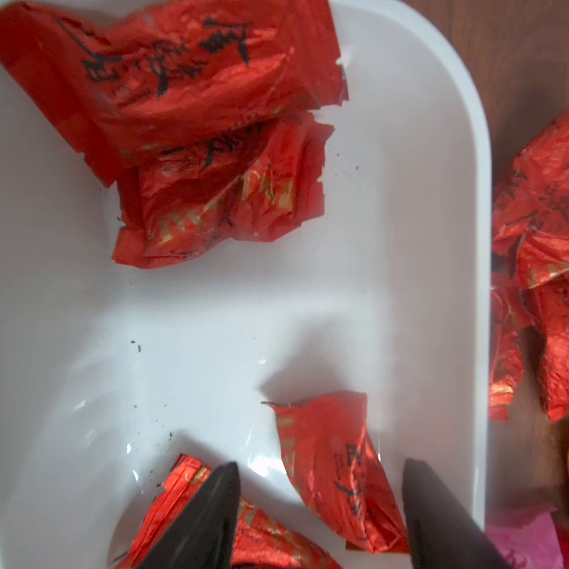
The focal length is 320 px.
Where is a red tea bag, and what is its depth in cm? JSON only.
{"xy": [202, 68], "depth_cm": 10.3}
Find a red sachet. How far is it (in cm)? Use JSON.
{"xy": [332, 463], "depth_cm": 14.3}
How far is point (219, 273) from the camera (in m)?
0.159
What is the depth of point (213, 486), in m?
0.077
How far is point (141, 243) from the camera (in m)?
0.125
